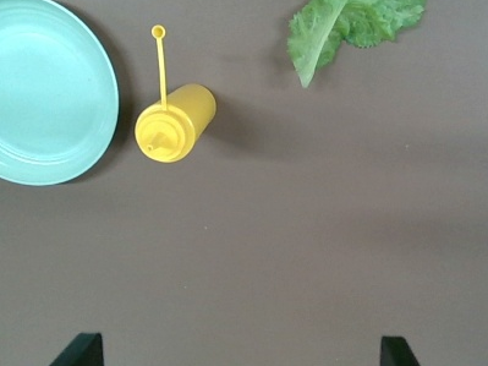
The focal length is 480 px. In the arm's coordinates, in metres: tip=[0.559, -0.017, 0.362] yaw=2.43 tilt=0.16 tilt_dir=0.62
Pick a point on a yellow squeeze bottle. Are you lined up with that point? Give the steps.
Yellow squeeze bottle: at (175, 123)
Going straight down, the gripper lands at: (276, 140)
Error right in the picture ≈ -0.073 m
Error up in the picture ≈ 0.043 m
Picture right, in the arm's axes = (cos(yaw), sin(yaw)) = (cos(2.43), sin(2.43)) = (-0.757, 0.653)
Picture up, in the arm's axes = (-sin(yaw), cos(yaw)) = (-0.653, -0.757)
Move = error right × picture right + error up × picture up = -0.073 × (-0.757, 0.653) + 0.043 × (-0.653, -0.757) = (0.027, -0.080) m
New position = tip + move = (0.559, -0.017) + (0.027, -0.080) = (0.586, -0.097) m
Distance to move = √(0.027² + (-0.080)²) = 0.084 m
Lined up (within 0.02 m)? 0.084 ≥ 0.02, so no
